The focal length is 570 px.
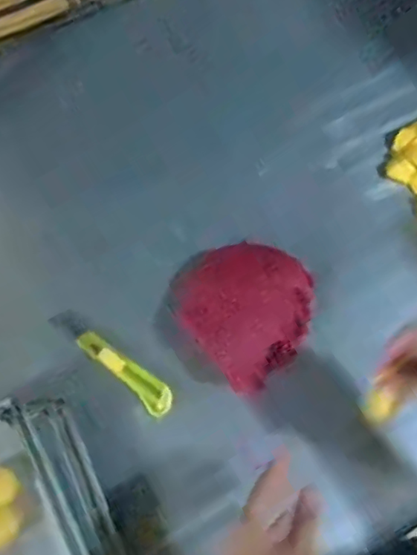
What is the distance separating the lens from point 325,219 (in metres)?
0.808

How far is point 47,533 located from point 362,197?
56.5 centimetres

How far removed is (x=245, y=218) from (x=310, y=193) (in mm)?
112

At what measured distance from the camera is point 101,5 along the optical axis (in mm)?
874

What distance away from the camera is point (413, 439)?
583 mm

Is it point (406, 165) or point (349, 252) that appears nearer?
point (406, 165)

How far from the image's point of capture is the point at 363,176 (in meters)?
0.770

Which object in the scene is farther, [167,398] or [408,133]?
[408,133]

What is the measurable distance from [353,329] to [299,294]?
0.636 ft

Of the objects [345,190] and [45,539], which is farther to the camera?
[345,190]

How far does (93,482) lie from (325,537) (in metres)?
0.246

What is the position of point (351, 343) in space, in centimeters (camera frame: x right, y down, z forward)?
(20.9, 9.6, 81.1)

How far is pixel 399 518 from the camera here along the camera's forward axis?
56.9cm

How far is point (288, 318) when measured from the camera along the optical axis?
0.648 m

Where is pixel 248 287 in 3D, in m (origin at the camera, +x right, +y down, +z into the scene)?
(0.047, 0.012, 0.658)

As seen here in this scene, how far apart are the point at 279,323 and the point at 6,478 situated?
33.0cm

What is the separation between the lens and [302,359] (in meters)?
0.635

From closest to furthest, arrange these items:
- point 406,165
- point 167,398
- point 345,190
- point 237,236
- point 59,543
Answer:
1. point 59,543
2. point 167,398
3. point 406,165
4. point 345,190
5. point 237,236

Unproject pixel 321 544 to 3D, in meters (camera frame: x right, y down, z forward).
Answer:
(0.115, 0.273, 0.555)

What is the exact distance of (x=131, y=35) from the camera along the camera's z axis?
904 millimetres

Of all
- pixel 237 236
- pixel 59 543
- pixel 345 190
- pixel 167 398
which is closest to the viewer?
pixel 59 543

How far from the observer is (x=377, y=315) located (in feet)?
2.591

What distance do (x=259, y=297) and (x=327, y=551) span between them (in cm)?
28.1
